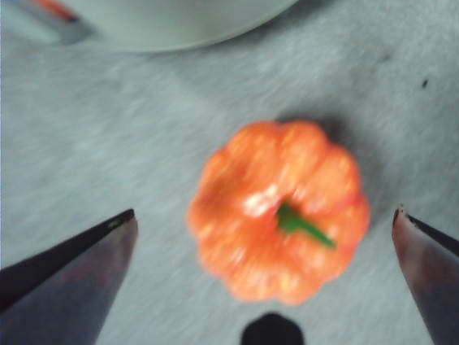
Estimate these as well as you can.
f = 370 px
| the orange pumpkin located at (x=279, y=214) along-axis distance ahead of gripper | 2.1cm |
